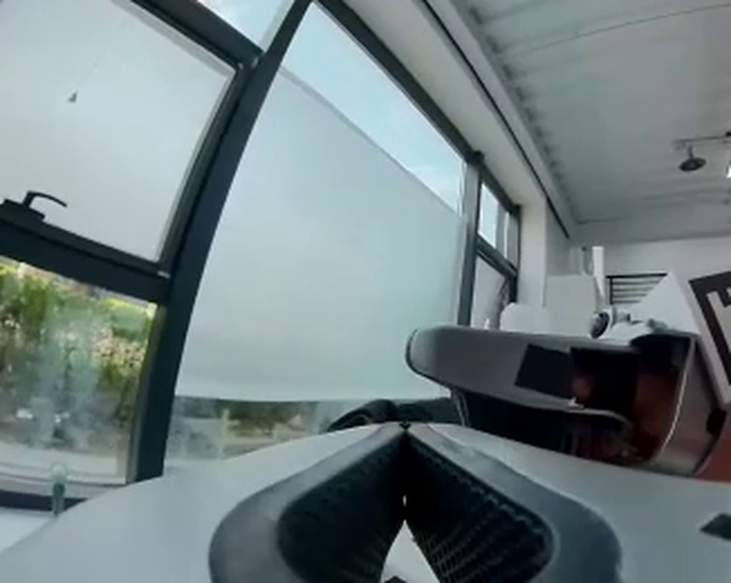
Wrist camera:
Query: Given the spot at (236, 404) and the spot at (602, 57), return the one farther from the camera.
Result: The spot at (602, 57).
Query: From where this photo was taken, how far away is the spot at (350, 254)?
Result: 1.52 m.
Query: Could you check which is nearer to the camera, the spot at (158, 209) or the spot at (341, 128)?
Result: The spot at (158, 209).
Query: What's the z-distance of the spot at (427, 122) from the camera?
Result: 2.00 m.
